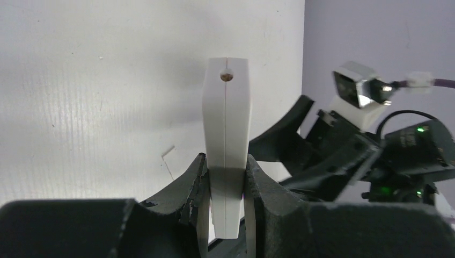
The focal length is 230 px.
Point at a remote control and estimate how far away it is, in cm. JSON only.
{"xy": [226, 119], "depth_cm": 9.2}
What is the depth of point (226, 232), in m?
0.152
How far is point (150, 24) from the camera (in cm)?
28.8
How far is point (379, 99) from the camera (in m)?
0.243
